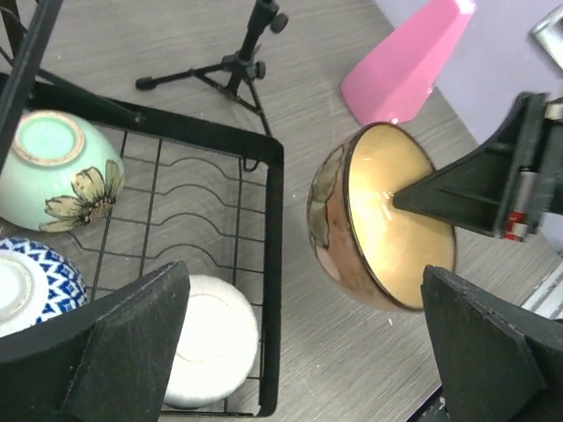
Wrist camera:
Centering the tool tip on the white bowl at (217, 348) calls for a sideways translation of seven centimetres left.
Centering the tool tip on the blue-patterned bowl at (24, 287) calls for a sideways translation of twenty-one centimetres left.
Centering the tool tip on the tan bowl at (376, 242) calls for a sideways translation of five centimetres right.
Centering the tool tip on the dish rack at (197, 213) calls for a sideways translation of twelve centimetres left.
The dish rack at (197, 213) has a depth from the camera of forty-seven centimetres.
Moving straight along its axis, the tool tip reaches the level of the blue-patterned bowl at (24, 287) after eight centimetres.
